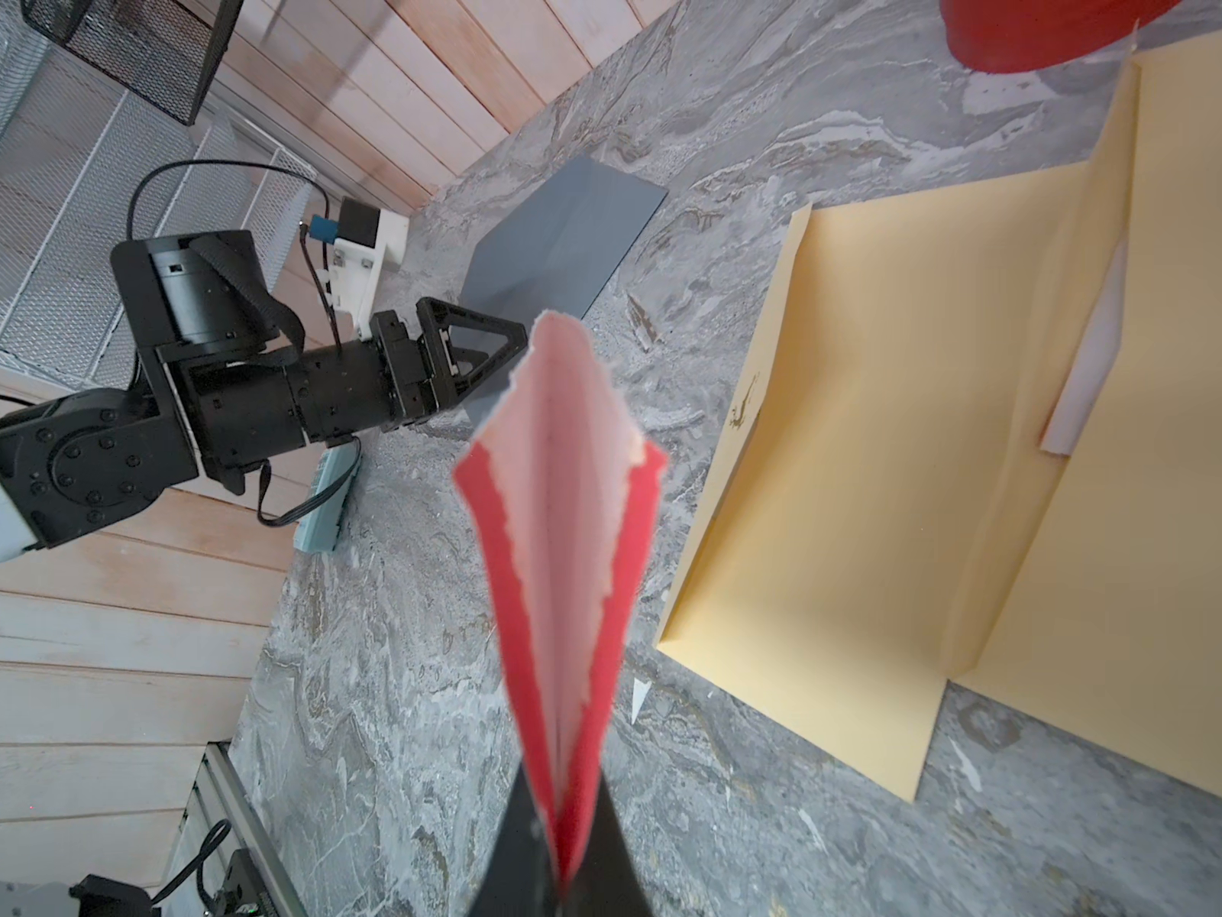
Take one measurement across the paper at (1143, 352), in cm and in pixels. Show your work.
Real span ≈ 22.4 cm
Edge pixels: (1143, 55), (1143, 763)
Span in the image = 763 - 55 = 708 px
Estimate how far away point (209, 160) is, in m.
0.594
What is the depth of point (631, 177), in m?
0.397
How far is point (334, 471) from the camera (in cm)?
56.0
